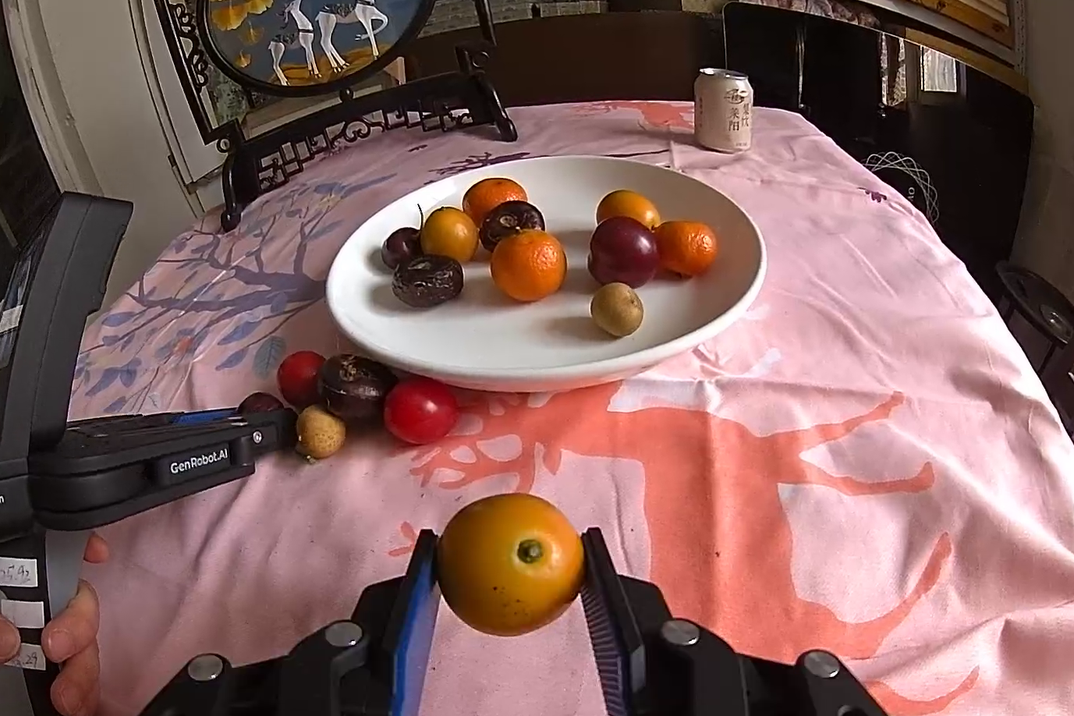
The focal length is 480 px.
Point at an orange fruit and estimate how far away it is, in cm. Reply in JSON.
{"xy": [513, 575], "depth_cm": 10.0}
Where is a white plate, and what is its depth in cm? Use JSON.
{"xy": [677, 349], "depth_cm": 18.1}
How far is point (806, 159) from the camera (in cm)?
38.2
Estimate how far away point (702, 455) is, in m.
0.185
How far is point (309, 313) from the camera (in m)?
0.305
